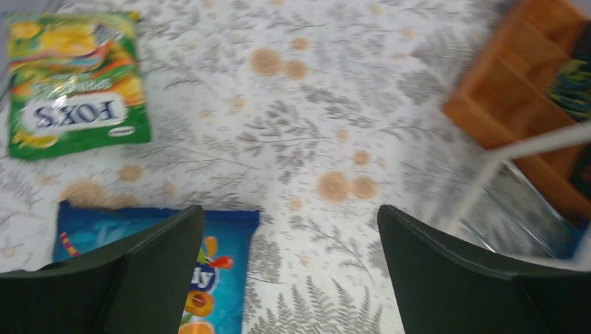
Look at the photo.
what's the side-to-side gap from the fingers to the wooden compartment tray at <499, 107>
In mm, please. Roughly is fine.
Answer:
right: 297 mm
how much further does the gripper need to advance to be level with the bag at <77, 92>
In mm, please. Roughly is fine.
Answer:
179 mm
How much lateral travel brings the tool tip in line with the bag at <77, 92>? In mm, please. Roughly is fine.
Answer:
left: 228 mm
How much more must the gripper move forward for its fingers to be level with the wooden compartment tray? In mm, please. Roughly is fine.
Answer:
267 mm
